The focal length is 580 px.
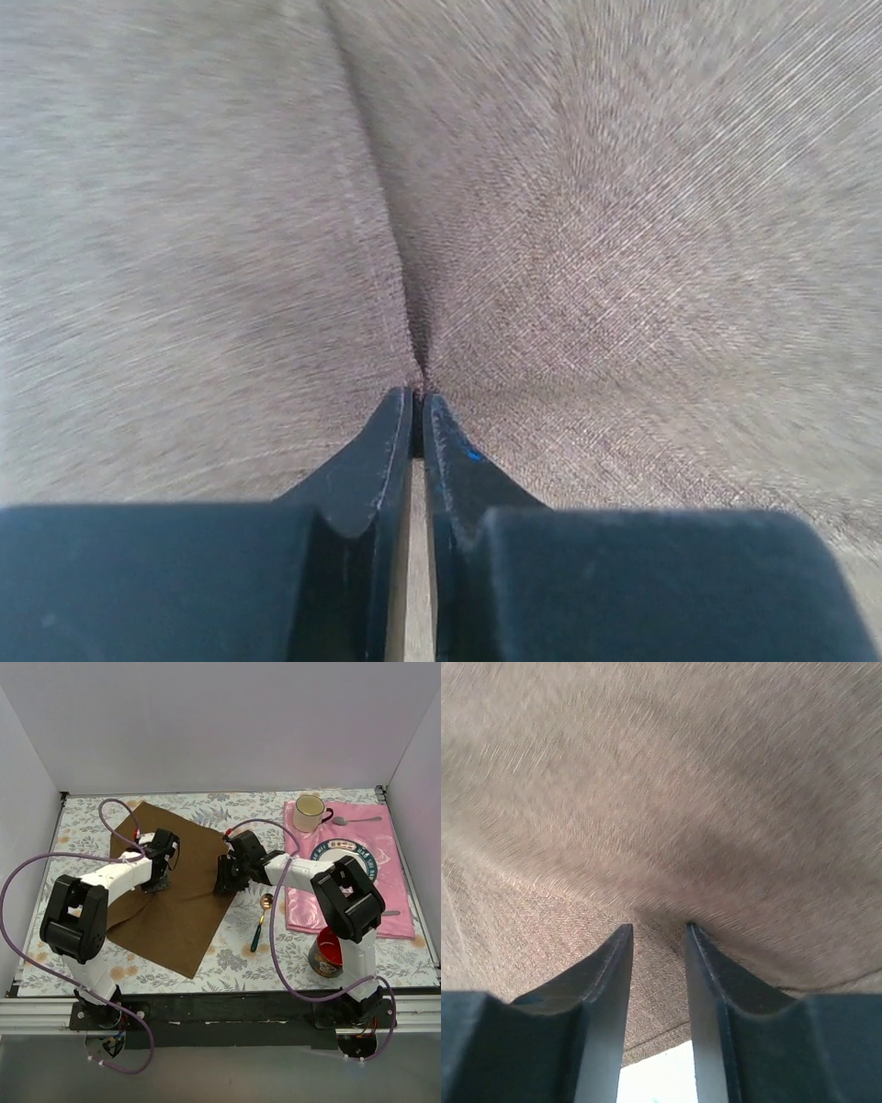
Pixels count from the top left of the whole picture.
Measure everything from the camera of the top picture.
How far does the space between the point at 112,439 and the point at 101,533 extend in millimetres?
172

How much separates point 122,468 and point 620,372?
0.516 ft

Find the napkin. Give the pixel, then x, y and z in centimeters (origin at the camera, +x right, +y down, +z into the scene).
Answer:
(625, 202), at (4.5, -3.2, 14.3)

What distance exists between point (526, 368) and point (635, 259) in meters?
0.041

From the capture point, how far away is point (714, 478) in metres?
0.168

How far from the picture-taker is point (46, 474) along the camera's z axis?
184 mm

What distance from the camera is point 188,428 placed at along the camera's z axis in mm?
175

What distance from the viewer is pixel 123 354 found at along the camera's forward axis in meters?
0.172

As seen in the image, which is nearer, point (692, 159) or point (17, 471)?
point (692, 159)

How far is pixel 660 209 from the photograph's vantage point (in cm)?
14.3

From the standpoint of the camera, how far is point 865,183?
0.138 meters

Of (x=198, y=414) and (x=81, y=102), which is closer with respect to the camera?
(x=81, y=102)

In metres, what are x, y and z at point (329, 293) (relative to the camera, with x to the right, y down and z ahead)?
(-0.031, -0.010, 0.160)

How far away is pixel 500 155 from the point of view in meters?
0.144

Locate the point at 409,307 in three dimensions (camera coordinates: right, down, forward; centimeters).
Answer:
(-0.8, -0.7, 15.8)

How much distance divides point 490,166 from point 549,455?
0.084 meters

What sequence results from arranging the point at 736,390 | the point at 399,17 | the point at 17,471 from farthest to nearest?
the point at 17,471, the point at 736,390, the point at 399,17

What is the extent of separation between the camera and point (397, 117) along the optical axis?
145mm
